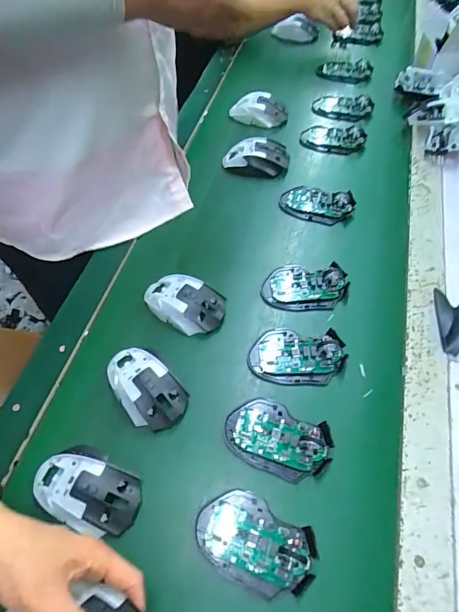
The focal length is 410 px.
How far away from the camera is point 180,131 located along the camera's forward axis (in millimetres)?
772

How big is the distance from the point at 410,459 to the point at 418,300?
0.708ft

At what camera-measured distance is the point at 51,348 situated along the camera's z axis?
1.725 ft

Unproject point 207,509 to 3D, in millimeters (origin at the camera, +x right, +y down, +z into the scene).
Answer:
(-22, 205, 411)

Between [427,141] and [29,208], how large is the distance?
0.660m

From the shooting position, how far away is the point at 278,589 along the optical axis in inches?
14.61

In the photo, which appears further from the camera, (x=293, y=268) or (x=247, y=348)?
(x=293, y=268)

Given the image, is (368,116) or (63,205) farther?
(368,116)

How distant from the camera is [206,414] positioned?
0.487 meters

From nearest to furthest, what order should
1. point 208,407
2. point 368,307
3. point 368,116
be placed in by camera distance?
point 208,407 < point 368,307 < point 368,116

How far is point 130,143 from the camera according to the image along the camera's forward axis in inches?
22.51

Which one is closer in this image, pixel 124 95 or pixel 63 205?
pixel 124 95

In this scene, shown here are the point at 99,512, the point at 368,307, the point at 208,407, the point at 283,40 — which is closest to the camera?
the point at 99,512

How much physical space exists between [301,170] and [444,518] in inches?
21.48

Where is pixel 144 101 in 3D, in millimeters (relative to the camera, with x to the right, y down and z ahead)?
(-111, -268, 532)

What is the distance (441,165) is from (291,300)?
1.329 feet

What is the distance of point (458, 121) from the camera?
2.308 ft

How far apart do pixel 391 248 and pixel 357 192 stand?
0.120 meters

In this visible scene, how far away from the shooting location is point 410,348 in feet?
1.664

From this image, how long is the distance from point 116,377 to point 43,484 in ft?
0.419

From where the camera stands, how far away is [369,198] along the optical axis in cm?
65.3

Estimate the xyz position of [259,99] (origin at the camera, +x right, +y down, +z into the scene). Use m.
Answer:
(0.059, -0.402, 0.790)

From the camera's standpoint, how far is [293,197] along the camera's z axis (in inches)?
26.14
